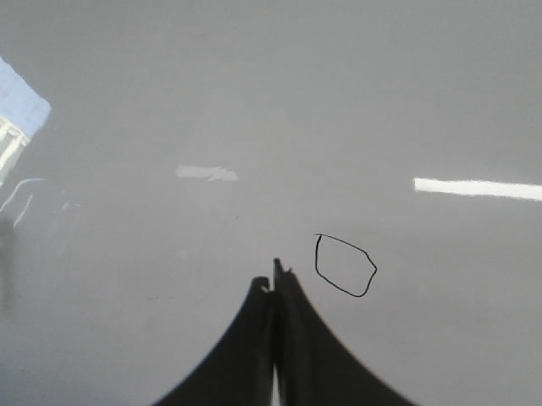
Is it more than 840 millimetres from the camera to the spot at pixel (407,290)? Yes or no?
no
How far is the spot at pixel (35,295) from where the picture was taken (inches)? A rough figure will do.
About 22 inches from the camera.
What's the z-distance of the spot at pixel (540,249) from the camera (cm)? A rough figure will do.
The camera is 35 centimetres from the spot at pixel (540,249).
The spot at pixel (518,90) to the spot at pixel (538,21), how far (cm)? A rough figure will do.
That's roughly 7 centimetres.
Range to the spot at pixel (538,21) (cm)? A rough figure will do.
It's about 38 centimetres away.
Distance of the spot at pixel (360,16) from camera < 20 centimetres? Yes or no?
no
